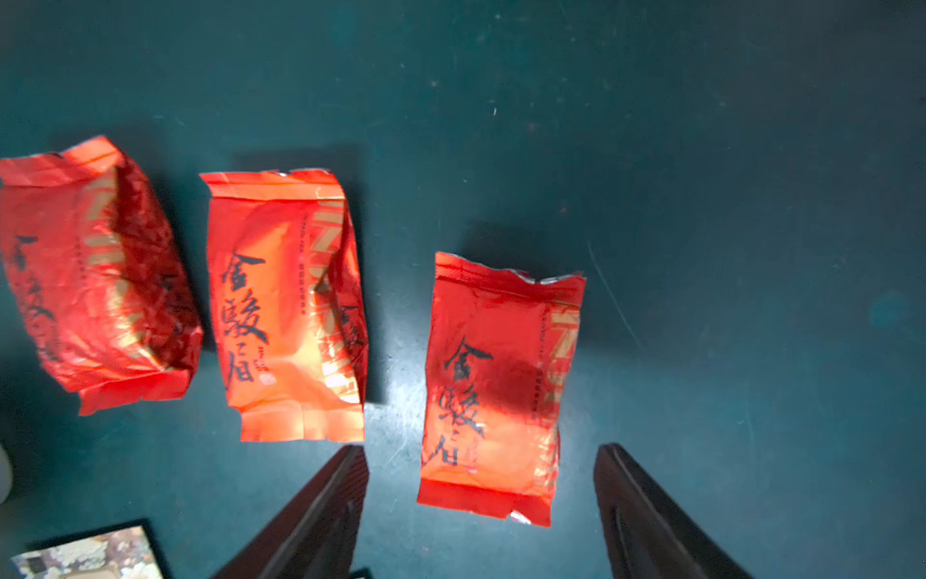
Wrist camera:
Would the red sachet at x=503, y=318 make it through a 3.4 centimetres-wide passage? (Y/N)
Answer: N.
